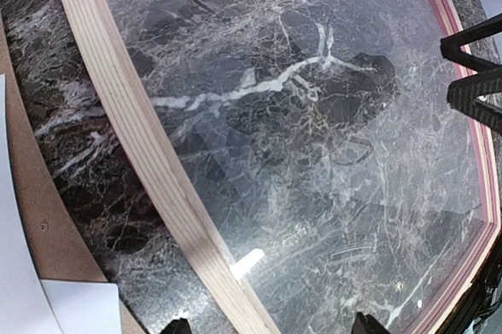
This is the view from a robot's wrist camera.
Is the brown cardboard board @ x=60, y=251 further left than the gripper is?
yes

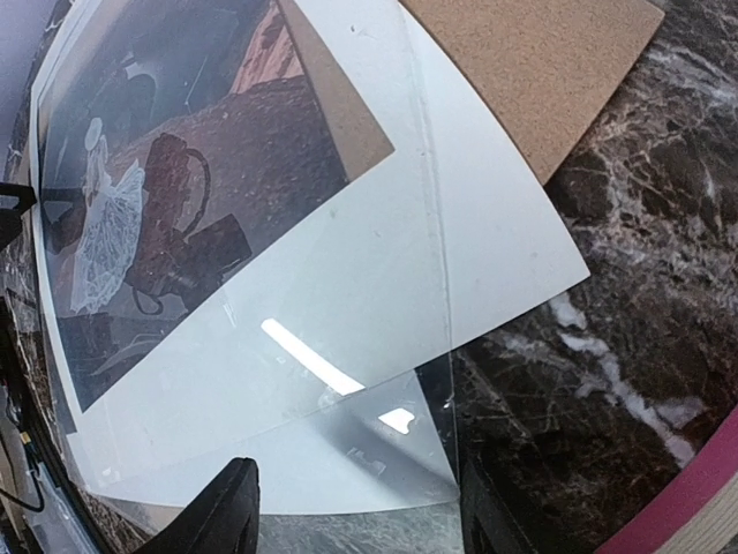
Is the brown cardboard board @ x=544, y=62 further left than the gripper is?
no

